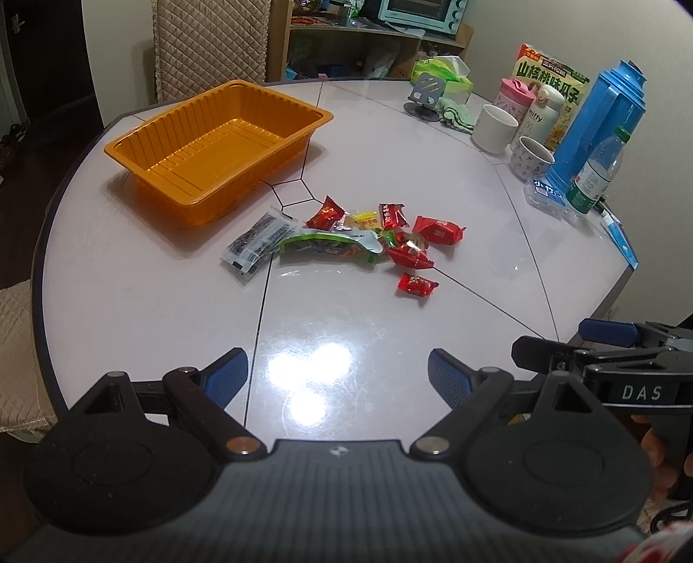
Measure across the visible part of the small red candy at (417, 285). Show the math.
Real size ≈ 3.9 cm
Endpoints: (399, 279), (432, 290)
Size in pixels = √((432 − 399)² + (290 − 279)²) = 35 px
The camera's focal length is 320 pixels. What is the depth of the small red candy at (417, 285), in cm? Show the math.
Distance from the camera = focal length × real size / size in pixels = 320 × 3.9 / 35 = 35.7 cm
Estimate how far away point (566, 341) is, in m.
0.36
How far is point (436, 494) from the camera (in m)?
0.04
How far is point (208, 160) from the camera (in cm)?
44.0
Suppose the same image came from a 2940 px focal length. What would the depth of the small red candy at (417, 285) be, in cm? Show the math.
Distance from the camera = focal length × real size / size in pixels = 2940 × 3.9 / 35 = 327.6 cm
